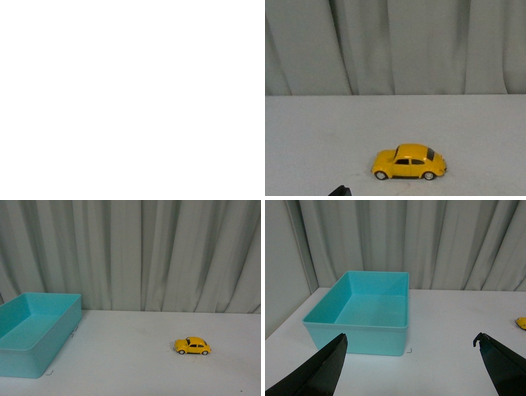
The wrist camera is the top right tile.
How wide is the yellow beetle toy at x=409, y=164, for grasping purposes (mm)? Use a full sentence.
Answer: The physical width of the yellow beetle toy at x=409, y=164 comes out to 46 millimetres.
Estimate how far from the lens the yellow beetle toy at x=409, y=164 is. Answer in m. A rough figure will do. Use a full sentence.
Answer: From where the picture was taken, the yellow beetle toy at x=409, y=164 is about 0.46 metres away.
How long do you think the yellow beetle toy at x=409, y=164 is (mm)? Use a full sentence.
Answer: The real-world length of the yellow beetle toy at x=409, y=164 comes to approximately 98 millimetres.
